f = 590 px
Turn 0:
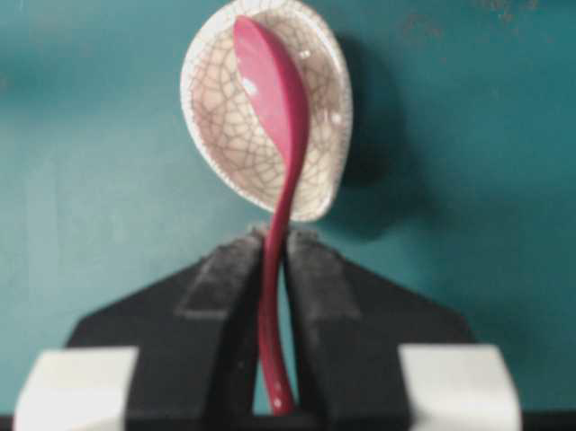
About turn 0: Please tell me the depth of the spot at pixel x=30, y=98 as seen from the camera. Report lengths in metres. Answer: 0.268
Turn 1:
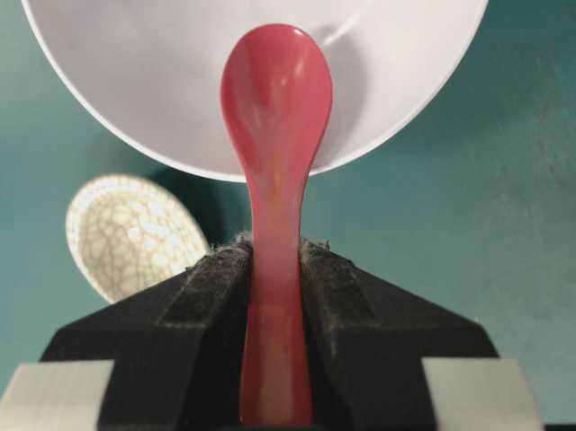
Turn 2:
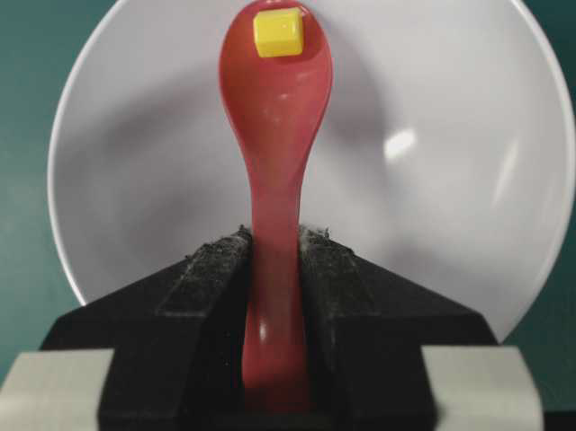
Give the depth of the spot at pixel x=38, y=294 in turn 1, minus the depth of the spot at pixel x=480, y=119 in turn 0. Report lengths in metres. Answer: 0.107
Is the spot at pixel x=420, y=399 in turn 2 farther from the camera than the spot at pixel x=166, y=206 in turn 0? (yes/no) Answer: no
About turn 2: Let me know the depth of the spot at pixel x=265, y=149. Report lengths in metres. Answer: 0.172
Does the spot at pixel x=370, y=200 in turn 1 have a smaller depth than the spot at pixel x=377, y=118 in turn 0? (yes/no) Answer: no
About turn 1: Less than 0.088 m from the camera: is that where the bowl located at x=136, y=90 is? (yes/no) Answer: no
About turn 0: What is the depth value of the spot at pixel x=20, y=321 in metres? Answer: 0.245
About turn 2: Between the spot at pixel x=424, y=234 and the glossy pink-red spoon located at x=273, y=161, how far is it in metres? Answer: 0.059
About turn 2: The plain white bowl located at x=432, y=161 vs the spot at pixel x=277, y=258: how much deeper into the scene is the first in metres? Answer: 0.032
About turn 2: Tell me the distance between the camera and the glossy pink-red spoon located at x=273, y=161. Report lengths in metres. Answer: 0.170
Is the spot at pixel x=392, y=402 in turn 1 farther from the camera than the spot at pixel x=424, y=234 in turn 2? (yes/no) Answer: no
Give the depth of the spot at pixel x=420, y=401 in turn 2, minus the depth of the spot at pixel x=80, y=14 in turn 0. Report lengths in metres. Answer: -0.193
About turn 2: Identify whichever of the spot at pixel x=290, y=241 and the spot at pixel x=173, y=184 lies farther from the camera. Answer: spot at pixel x=173, y=184
